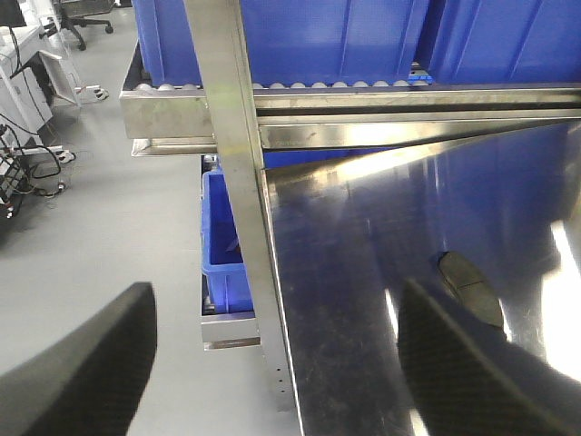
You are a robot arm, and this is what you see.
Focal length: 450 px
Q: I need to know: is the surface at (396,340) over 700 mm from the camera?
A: no
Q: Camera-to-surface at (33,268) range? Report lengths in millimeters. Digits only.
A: 1722
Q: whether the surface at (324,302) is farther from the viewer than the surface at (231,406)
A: no
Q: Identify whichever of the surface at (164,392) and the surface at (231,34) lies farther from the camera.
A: surface at (164,392)
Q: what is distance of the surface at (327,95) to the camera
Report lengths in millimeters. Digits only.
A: 673
